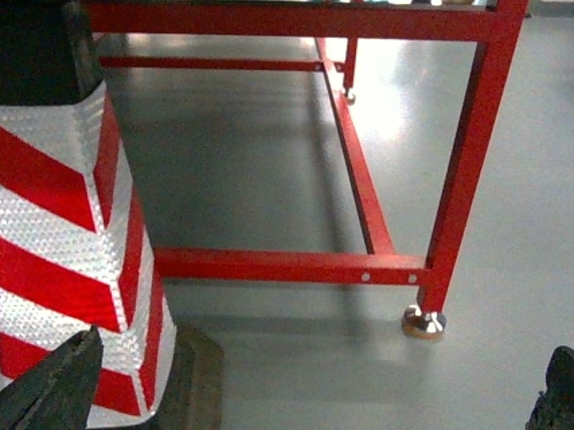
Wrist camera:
How far is the point at (51, 15) from where the picture was taken? -> 18.8 in
How far is the point at (104, 180) from where the picture was taken? -> 22.2 in
How far is the point at (70, 135) from where the picture was taken? -> 20.2 in
How far is the point at (3, 77) from where the picture was taken? -> 19.2 in
How far is the point at (422, 398) from where the picture was taken? -> 33.9 in
